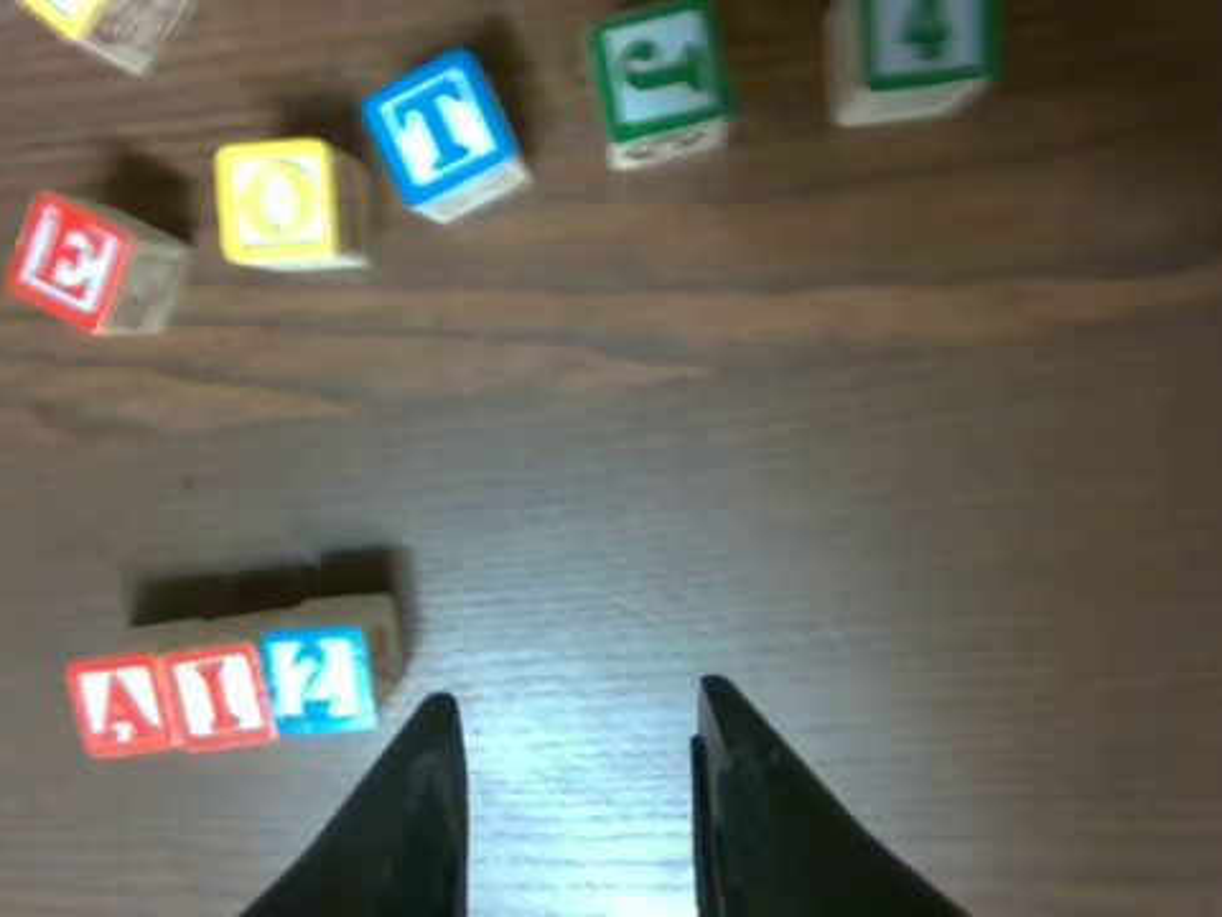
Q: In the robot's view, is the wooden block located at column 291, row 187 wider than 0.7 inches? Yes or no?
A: Yes.
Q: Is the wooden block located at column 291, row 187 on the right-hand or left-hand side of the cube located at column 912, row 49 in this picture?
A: Left.
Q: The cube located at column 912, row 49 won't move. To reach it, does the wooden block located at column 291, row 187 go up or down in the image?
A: Up.
